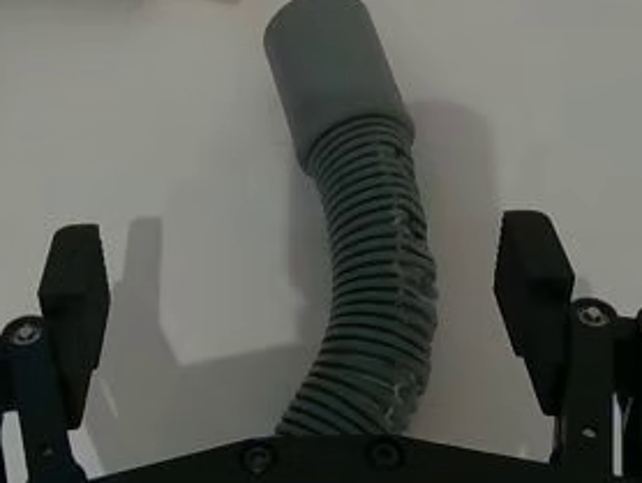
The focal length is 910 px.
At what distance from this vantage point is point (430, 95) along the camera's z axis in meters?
0.217

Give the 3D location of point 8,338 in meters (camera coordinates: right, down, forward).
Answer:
(-0.052, 0.016, 0.149)

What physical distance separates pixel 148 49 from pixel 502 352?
0.116m

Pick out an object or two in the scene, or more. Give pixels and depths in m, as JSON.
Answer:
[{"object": "dark grey corrugated pipe", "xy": [372, 253], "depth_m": 0.174}]

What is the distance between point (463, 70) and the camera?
21.8 centimetres

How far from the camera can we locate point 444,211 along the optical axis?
0.204m

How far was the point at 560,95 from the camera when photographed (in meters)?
0.212

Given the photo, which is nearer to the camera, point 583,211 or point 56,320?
point 56,320

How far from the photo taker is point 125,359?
7.85 inches

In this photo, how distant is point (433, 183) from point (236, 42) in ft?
0.210

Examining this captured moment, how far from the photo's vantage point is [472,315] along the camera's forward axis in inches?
7.67

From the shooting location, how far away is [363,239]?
17.6 centimetres

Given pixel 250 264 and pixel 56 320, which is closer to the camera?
pixel 56 320

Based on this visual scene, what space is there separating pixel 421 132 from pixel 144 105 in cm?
6.9

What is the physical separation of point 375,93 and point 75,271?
7.5 cm

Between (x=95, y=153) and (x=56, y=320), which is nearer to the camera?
(x=56, y=320)

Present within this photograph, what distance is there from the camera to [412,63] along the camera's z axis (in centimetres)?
22.1

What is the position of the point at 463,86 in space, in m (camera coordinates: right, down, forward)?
(0.034, -0.037, 0.217)
